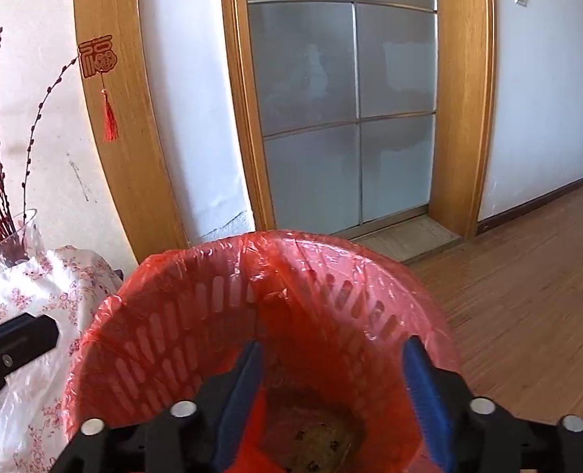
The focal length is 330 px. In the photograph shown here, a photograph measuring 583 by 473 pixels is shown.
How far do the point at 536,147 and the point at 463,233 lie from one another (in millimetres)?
690

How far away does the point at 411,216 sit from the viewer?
5.236 feet

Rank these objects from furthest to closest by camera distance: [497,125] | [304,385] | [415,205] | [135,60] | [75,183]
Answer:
[415,205]
[497,125]
[75,183]
[135,60]
[304,385]

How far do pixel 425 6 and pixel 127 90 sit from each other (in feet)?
4.04

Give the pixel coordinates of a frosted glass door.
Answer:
[340,95]

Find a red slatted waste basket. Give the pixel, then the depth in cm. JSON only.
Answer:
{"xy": [166, 337], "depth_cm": 28.2}

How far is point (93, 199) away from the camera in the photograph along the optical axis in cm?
72.8

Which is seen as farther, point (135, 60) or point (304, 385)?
point (135, 60)

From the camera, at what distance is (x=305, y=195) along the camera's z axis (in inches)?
52.63

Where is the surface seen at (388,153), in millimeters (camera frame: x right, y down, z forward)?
(423, -380, 1378)

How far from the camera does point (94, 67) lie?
0.38 m

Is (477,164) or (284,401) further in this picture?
(477,164)

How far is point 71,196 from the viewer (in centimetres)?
69.9

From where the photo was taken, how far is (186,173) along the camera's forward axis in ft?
2.65

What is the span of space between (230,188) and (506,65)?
48.28 inches

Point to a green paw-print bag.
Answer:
(319, 453)

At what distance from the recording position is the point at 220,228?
91.6cm

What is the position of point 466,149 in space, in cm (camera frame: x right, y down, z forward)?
(74.9, -39.8, 123.6)

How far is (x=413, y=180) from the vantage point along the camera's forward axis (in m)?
1.50

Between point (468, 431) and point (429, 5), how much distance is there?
157.6 cm
